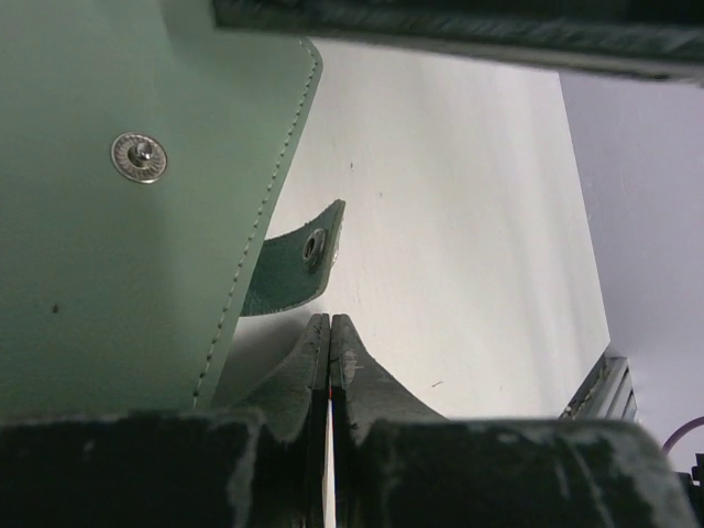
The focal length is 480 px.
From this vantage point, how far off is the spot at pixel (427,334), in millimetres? 212 millimetres
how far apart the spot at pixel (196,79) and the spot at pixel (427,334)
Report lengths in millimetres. 142 millimetres
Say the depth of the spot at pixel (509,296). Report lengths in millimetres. 308 millimetres
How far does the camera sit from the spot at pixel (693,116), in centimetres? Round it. 56 centimetres
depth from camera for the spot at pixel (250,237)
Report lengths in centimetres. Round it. 12 centimetres
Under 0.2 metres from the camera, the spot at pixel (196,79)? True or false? true
